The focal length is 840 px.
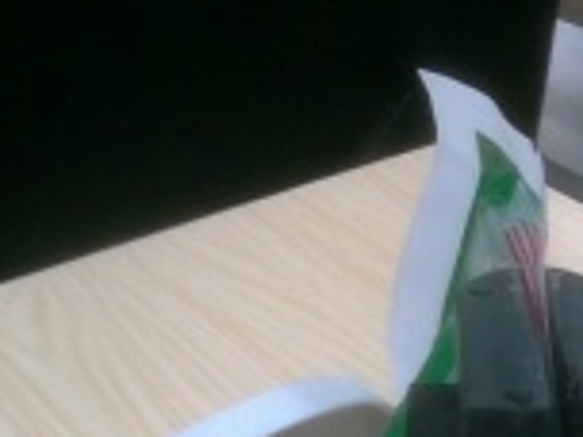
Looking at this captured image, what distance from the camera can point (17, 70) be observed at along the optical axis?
90.8cm

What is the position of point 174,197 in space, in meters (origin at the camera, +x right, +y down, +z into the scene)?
(-0.139, -0.024, 1.086)

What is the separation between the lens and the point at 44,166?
38.04 inches

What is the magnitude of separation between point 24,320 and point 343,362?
0.580 ft

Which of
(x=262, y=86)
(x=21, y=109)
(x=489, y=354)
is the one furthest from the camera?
(x=262, y=86)

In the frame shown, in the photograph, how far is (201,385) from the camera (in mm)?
427

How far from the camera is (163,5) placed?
0.98 meters

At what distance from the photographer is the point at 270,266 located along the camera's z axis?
516 millimetres

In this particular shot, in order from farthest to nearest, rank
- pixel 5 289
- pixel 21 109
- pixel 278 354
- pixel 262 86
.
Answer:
pixel 262 86
pixel 21 109
pixel 5 289
pixel 278 354

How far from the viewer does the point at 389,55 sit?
1.23 metres

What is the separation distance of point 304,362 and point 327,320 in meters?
0.04

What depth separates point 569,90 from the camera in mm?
2587

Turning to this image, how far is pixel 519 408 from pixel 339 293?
1.354 ft

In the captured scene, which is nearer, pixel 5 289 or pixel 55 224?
pixel 5 289

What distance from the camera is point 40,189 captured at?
0.97 meters

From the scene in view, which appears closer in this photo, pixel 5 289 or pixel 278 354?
pixel 278 354

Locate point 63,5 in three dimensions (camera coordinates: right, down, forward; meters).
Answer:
(-0.221, -0.212, 0.912)

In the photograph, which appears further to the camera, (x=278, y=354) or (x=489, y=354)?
(x=278, y=354)

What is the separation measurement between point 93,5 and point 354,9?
1.225ft

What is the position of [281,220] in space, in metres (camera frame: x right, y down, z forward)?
(-0.004, 0.002, 0.562)

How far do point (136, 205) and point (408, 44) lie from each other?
18.21 inches

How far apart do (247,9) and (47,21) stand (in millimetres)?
245

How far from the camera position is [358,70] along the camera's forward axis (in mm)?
1203
